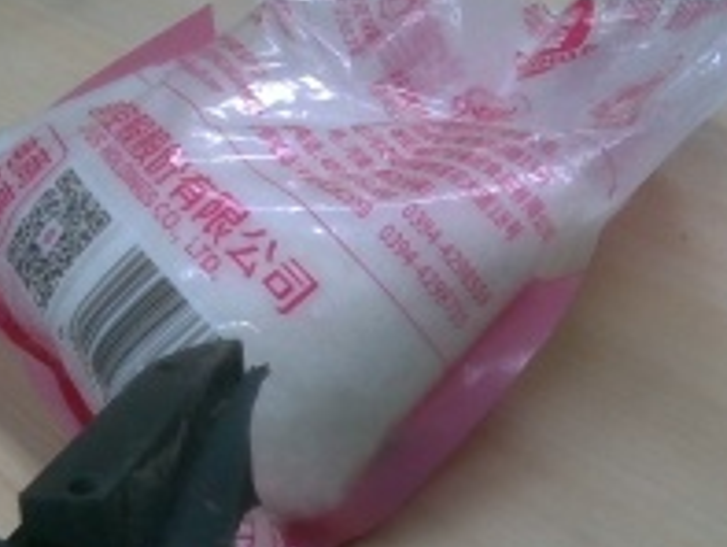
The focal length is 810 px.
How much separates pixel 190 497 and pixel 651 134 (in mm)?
95

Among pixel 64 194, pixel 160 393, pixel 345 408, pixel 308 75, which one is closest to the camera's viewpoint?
pixel 160 393

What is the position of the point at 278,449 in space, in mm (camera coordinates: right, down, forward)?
(-13, 27, 122)

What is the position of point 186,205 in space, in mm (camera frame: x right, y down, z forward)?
(-28, -11, 134)

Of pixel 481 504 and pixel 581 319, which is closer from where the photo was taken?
pixel 481 504

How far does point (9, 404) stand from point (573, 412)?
12.4cm

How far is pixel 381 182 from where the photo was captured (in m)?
0.13

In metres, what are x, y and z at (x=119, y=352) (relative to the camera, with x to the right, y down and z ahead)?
(-0.037, 0.012, 0.127)

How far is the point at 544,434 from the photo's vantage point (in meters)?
0.16

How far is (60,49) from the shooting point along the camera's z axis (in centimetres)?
27.8

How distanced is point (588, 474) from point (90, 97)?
0.13m

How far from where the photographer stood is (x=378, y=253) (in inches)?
4.91

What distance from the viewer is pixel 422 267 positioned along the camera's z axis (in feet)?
0.41

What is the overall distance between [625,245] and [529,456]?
6.3 cm

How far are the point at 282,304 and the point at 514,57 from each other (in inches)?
3.93

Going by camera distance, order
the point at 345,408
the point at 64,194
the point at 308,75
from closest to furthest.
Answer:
1. the point at 345,408
2. the point at 64,194
3. the point at 308,75

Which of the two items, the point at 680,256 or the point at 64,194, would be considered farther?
the point at 680,256

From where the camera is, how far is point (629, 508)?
14.7 centimetres

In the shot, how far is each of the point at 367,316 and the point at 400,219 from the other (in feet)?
0.05

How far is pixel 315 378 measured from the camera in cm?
12.1

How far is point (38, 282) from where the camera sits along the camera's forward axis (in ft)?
0.47

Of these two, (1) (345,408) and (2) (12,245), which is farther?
(2) (12,245)

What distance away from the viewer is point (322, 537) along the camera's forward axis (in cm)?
13.2
